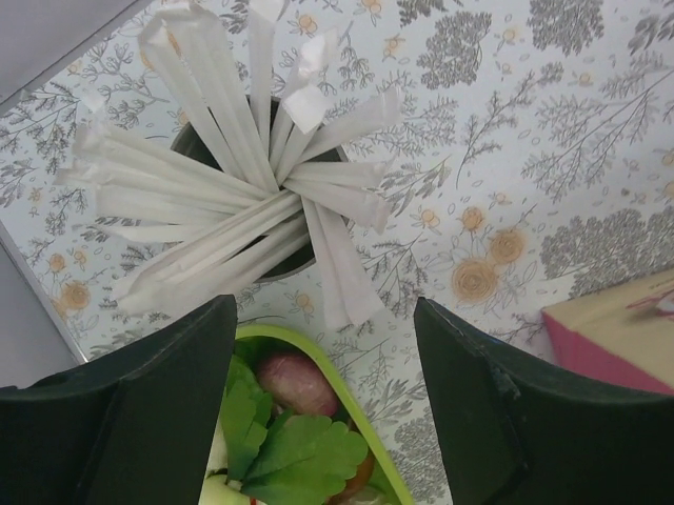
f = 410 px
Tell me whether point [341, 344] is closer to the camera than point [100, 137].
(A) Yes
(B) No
(B)
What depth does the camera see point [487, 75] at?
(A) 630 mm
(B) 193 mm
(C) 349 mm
(C)
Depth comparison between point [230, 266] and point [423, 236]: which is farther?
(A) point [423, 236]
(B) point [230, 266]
(A)
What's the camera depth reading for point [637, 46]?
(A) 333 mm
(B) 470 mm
(A)
